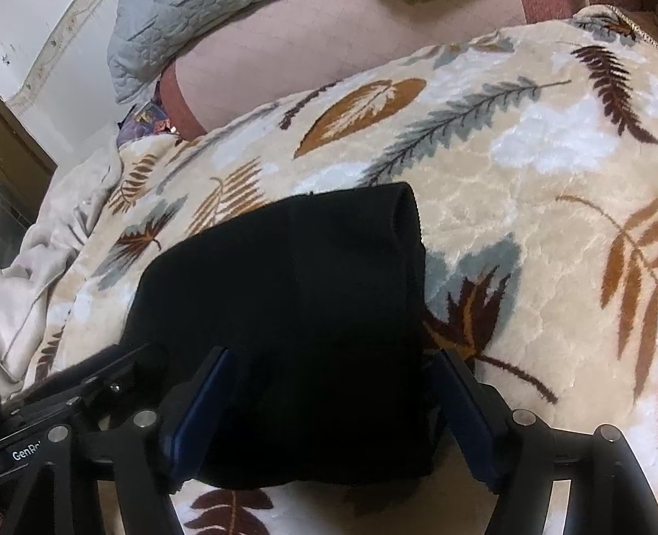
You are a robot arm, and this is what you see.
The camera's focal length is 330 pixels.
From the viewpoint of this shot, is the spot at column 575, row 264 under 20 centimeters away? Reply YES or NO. YES
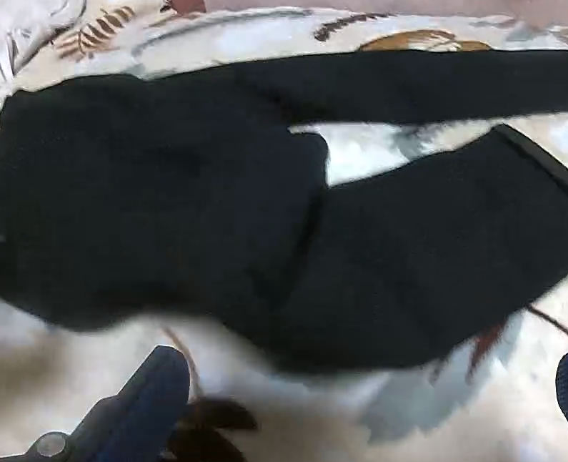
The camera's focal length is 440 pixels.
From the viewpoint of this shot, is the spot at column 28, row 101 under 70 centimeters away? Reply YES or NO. YES
